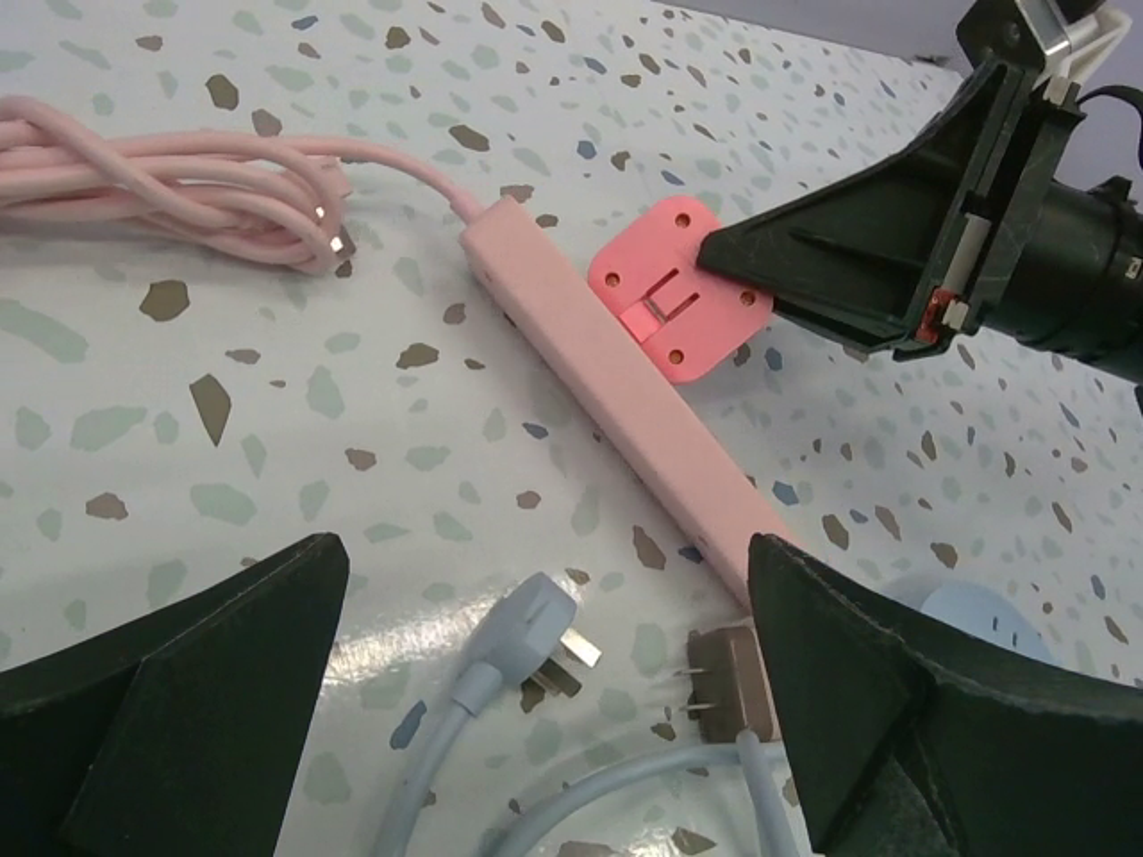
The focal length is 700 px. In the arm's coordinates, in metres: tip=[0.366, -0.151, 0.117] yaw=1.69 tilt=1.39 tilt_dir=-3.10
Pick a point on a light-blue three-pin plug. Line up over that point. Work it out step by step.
Light-blue three-pin plug: at (533, 634)
Where the gripper would land: (427, 655)
Gap right in the image ≈ 0.030 m
Gap up in the image ≈ 0.005 m
Image right, in the arm's axes = (cos(yaw), sin(yaw)) = (cos(1.69), sin(1.69)) = (-0.119, 0.993)
Image up, in the arm's axes = (-sin(yaw), cos(yaw)) = (-0.993, -0.119)
Move = gap right × image right + gap up × image up = 0.030 × (-0.119, 0.993) + 0.005 × (-0.993, -0.119) = (-0.009, 0.029) m
Goal = tip + move = (0.366, -0.151) + (-0.009, 0.029) = (0.357, -0.122) m
Distance to move = √((-0.009)² + 0.029²) = 0.030 m
Lined up to begin with (within 0.02 m)? 0.030 ≥ 0.02, so no
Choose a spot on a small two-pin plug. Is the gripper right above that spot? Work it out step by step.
Small two-pin plug: at (729, 679)
Where the gripper would land: (427, 655)
Gap right in the image ≈ 0.107 m
Gap up in the image ≈ -0.003 m
Image right, in the arm's axes = (cos(yaw), sin(yaw)) = (cos(1.69), sin(1.69)) = (-0.119, 0.993)
Image up, in the arm's axes = (-sin(yaw), cos(yaw)) = (-0.993, -0.119)
Move = gap right × image right + gap up × image up = 0.107 × (-0.119, 0.993) + (-0.003) × (-0.993, -0.119) = (-0.010, 0.107) m
Goal = tip + move = (0.366, -0.151) + (-0.010, 0.107) = (0.356, -0.044) m
Distance to move = √((-0.010)² + 0.107²) = 0.107 m
Lined up (within 0.02 m)? 0.107 ≥ 0.02, so no
